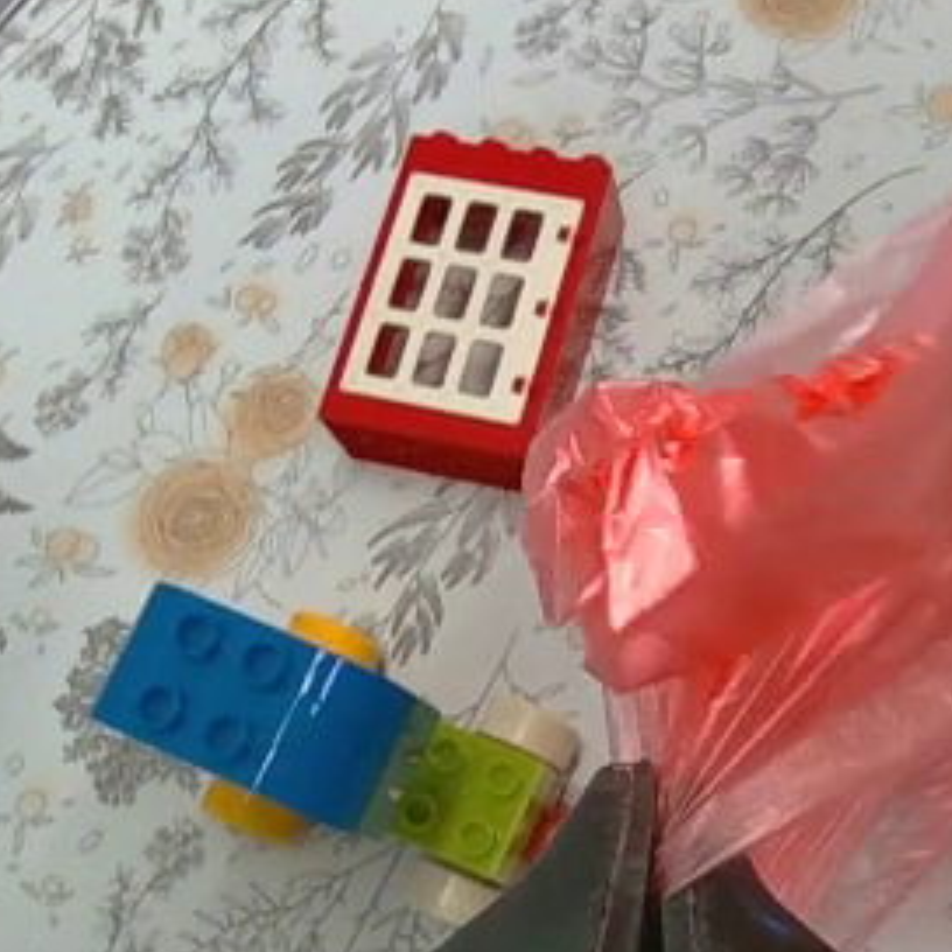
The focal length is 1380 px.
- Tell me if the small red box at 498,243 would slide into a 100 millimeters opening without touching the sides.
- Yep.
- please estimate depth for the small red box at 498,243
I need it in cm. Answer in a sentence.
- Relative to the camera, the small red box at 498,243 sits at a depth of 40.1 centimeters.
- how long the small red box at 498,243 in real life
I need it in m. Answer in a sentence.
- Along its longest axis, the small red box at 498,243 measures 0.100 meters.
